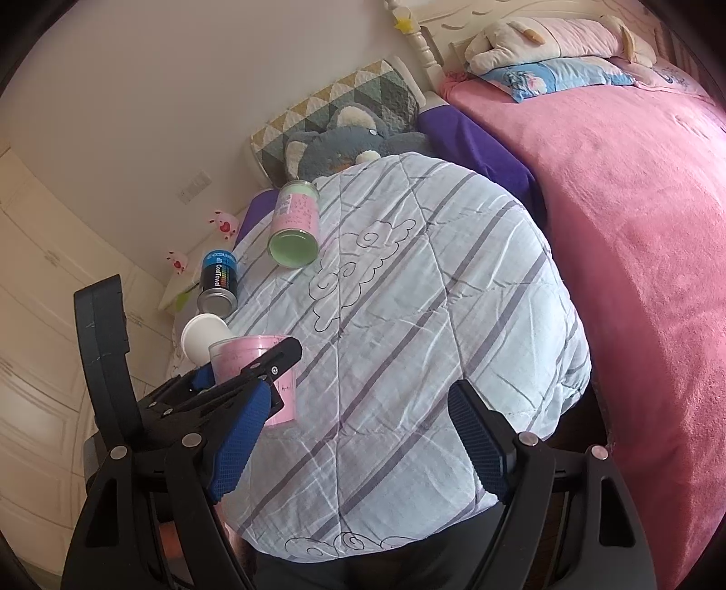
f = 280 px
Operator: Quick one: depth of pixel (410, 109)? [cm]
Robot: 78.5 cm
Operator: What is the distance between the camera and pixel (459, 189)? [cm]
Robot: 28.6 cm
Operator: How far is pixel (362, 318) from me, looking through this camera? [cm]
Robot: 26.5 cm
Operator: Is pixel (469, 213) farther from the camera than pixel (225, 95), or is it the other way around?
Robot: pixel (225, 95)
